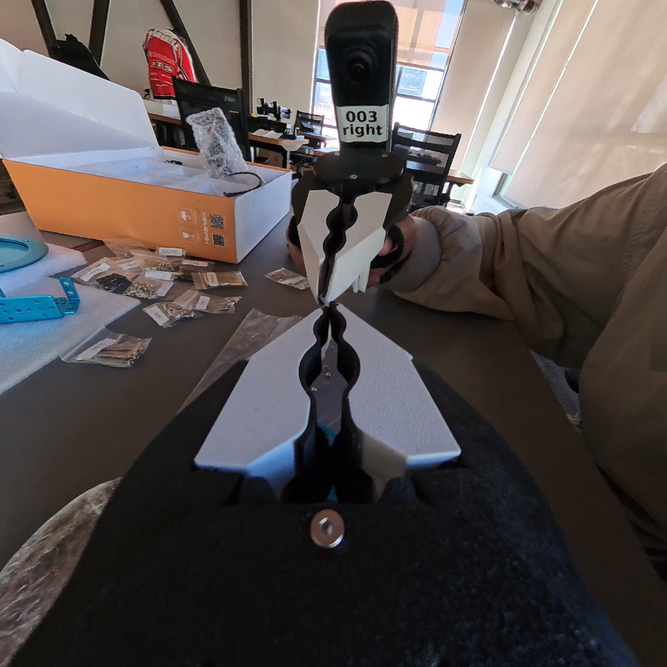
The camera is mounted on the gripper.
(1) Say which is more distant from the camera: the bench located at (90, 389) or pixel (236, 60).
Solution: pixel (236, 60)
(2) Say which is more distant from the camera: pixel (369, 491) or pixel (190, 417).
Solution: pixel (369, 491)
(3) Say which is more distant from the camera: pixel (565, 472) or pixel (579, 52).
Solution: pixel (579, 52)
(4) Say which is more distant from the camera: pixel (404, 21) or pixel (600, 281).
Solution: pixel (404, 21)
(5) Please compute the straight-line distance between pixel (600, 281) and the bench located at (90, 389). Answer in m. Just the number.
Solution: 0.496
